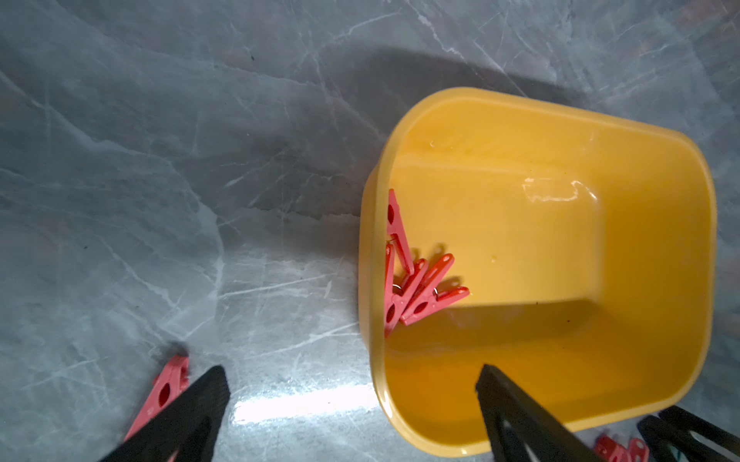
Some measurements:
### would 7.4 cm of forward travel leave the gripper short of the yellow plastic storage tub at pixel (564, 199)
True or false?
true

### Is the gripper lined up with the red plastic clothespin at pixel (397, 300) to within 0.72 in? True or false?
false

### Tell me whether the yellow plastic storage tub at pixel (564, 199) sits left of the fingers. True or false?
false

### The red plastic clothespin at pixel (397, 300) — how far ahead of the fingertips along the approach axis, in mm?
68

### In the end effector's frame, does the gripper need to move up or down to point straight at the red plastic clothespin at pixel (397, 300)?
down

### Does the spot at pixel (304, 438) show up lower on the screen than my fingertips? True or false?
true

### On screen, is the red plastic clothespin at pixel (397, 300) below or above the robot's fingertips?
above

